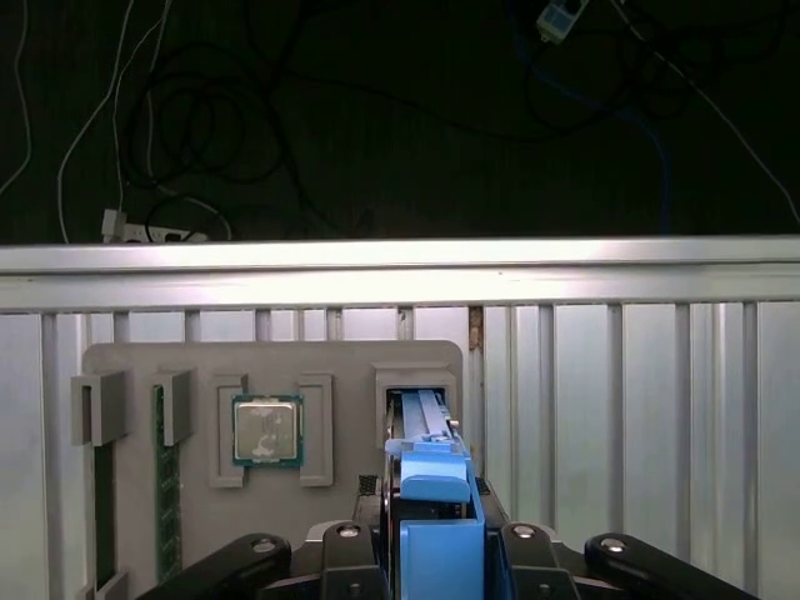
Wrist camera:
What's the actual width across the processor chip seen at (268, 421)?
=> 3.5 cm
